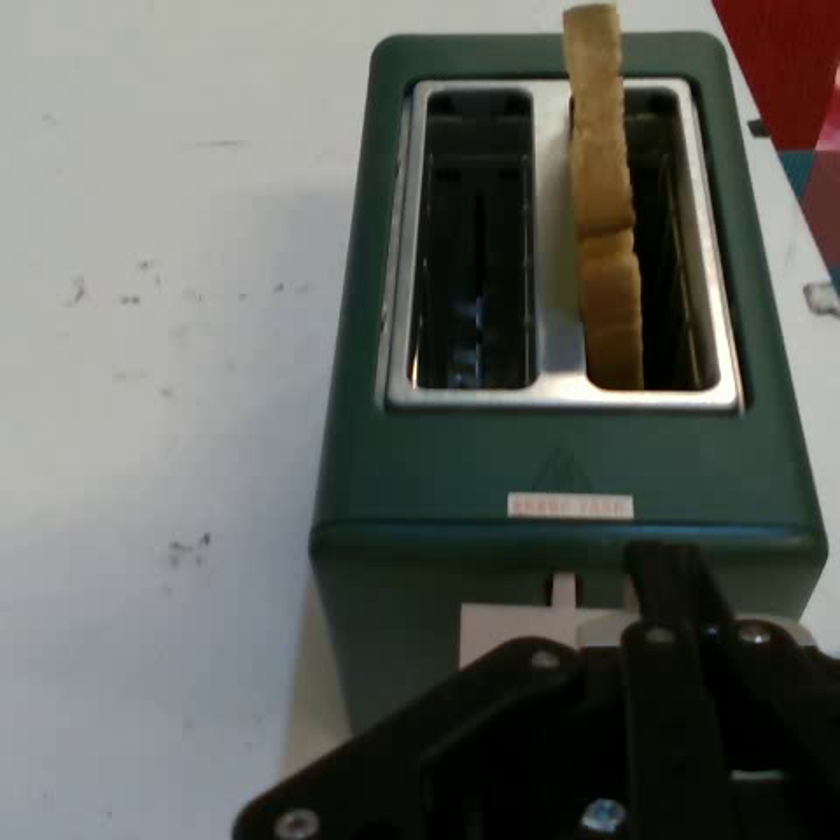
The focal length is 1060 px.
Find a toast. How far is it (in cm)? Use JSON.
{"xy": [602, 210], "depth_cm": 27.9}
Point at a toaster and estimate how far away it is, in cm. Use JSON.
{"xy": [566, 436], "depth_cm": 27.0}
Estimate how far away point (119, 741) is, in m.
0.401
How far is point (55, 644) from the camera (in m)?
0.425
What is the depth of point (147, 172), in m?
0.598
